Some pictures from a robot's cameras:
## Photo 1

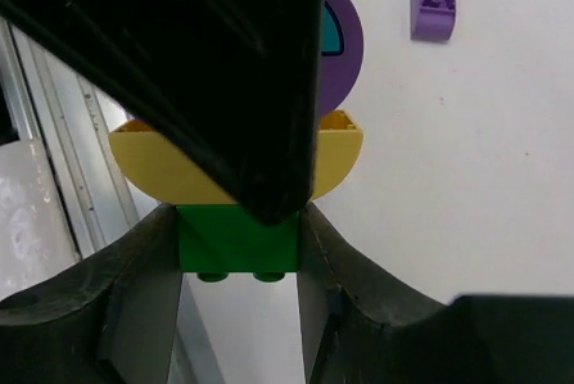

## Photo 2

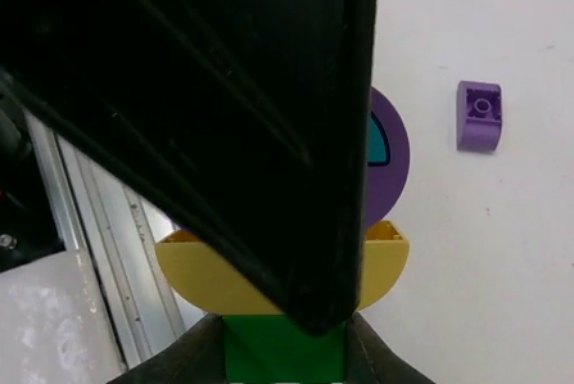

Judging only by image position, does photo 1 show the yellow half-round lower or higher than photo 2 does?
higher
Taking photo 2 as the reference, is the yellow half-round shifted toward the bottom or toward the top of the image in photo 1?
toward the top
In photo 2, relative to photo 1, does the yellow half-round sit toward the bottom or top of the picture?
bottom
